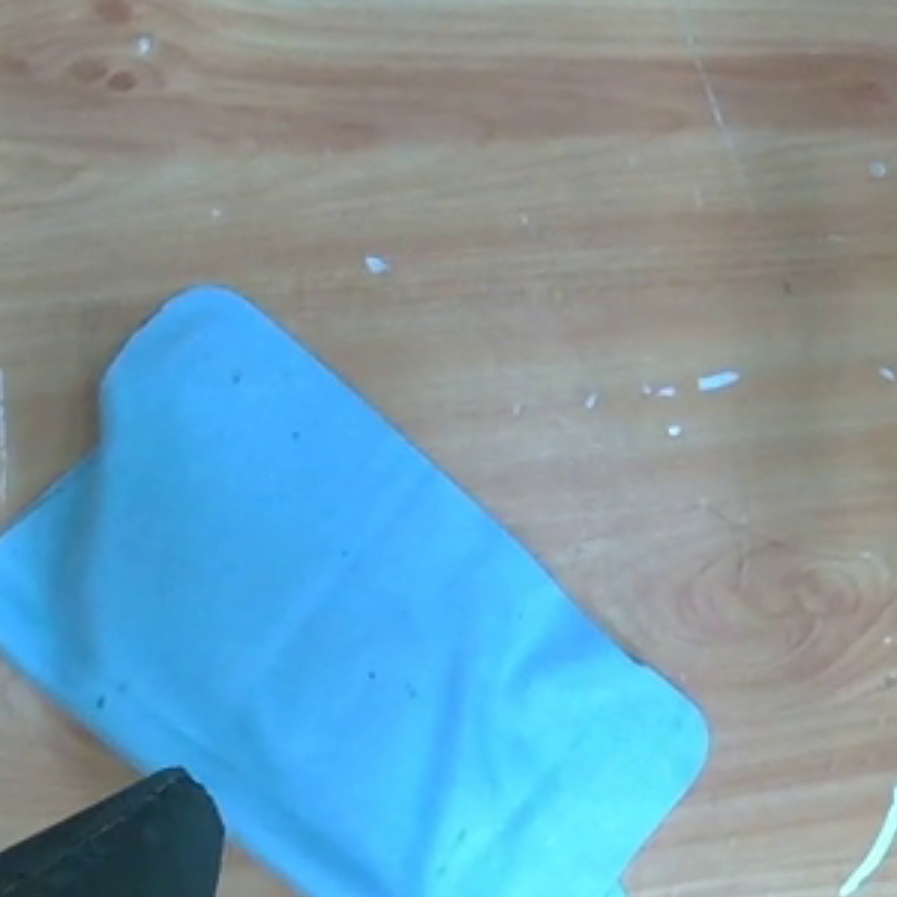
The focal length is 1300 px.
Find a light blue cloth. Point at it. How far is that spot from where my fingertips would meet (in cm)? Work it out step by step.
Where the fingertips would meet: pixel (575, 808), depth ≈ 14.9 cm
Light blue cloth: pixel (253, 589), depth ≈ 23.4 cm
Ahead = object depth - fingertip depth = 23.4 - 14.9 = 8.5 cm
Right of the fingertips ≈ -5.9 cm
Down from the fingertips ≈ -2.9 cm
Total distance = sqrt(ahead^2 + right^2 + down^2) = sqrt(8.5^2 + (-5.9)^2 + (-2.9)^2) = 10.7 cm
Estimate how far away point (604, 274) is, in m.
0.25
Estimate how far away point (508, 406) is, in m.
0.25
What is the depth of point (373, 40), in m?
0.23
